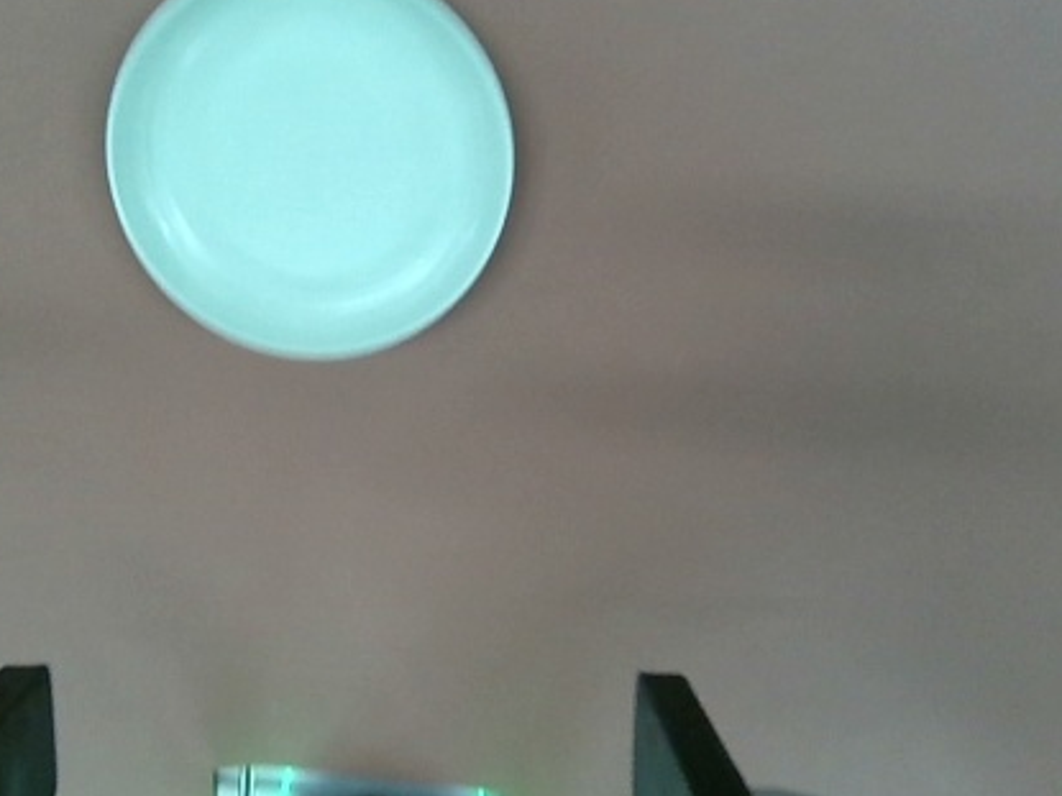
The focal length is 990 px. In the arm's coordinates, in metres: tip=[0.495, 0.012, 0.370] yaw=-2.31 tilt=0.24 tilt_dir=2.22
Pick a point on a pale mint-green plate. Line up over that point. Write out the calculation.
Pale mint-green plate: pixel (313, 144)
Spot straight below the gripper: (422, 201)
Offset right in the image ≈ -0.055 m
Offset up in the image ≈ 0.029 m
Image right, in the arm's axes = (cos(yaw), sin(yaw)) = (cos(-2.31), sin(-2.31)) = (-0.674, -0.739)
Image up, in the arm's axes = (-sin(yaw), cos(yaw)) = (0.739, -0.674)
Move = offset right × image right + offset up × image up = -0.055 × (-0.674, -0.739) + 0.029 × (0.739, -0.674) = (0.059, 0.021) m
Target = tip + move = (0.495, 0.012) + (0.059, 0.021) = (0.554, 0.033) m
Distance to move = √(0.059² + 0.021²) = 0.063 m
Already lined up (within 0.02 m)? 0.063 ≥ 0.02, so no
